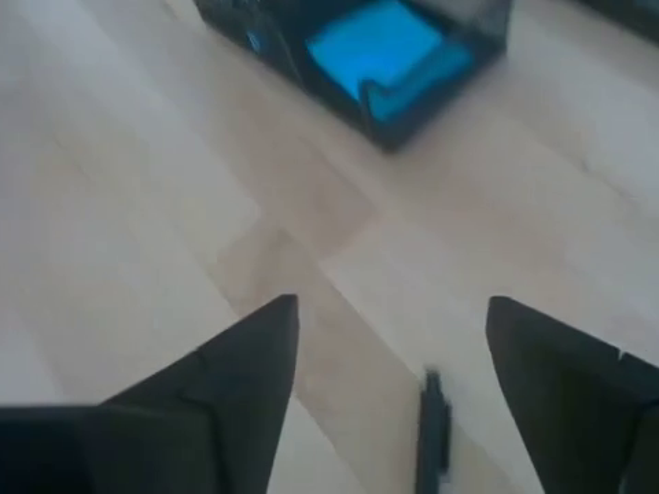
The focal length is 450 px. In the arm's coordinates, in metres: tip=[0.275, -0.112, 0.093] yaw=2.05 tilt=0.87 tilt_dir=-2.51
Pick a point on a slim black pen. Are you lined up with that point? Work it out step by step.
Slim black pen: pixel (433, 426)
Going straight down, the gripper lands at: (421, 396)
Error right in the image ~ 0.004 m
Error up in the image ~ -0.012 m
Image right, in the arm's axes = (cos(yaw), sin(yaw)) = (cos(2.05), sin(2.05)) = (-0.461, 0.887)
Image up, in the arm's axes = (-sin(yaw), cos(yaw)) = (-0.887, -0.461)
Move = error right * image right + error up * image up = 0.004 * (-0.461, 0.887) + (-0.012) * (-0.887, -0.461) = (0.009, 0.009) m
Goal = tip + move = (0.275, -0.112) + (0.009, 0.009) = (0.284, -0.103) m
Distance to move = sqrt(0.009**2 + 0.009**2) = 0.013 m
Lined up (within 0.02 m)? 0.013 < 0.02, so yes
